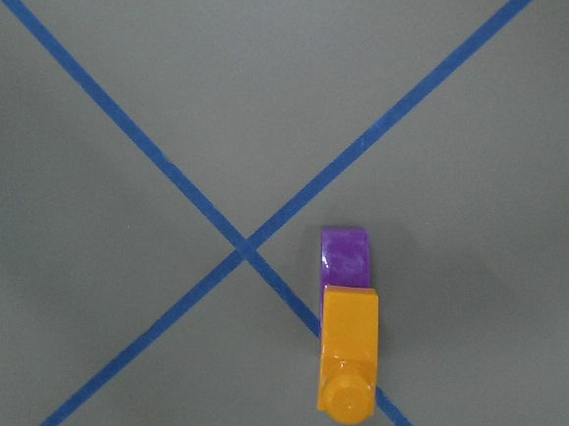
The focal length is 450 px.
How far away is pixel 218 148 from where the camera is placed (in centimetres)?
31.3

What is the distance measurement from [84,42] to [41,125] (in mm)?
66

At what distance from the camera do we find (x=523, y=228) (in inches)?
11.94

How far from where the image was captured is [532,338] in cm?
31.1

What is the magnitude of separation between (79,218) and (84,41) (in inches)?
4.87

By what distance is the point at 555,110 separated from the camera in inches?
11.54

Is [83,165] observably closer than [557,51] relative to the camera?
No

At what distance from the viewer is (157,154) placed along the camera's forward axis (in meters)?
0.317

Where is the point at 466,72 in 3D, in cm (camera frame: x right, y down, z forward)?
(11.8, -9.2, 29.5)

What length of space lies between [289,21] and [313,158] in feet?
0.303

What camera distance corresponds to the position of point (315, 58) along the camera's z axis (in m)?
0.301

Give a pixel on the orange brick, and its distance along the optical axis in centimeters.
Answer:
(349, 350), 25.4 centimeters

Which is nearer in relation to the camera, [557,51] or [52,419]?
[557,51]

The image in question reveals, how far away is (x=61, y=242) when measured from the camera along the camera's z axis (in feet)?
1.085

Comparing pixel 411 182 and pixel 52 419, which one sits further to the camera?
pixel 52 419

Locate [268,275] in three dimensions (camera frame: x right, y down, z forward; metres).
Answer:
(-0.011, 0.044, 0.321)

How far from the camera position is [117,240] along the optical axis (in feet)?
1.072

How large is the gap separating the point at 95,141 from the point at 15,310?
0.467ft
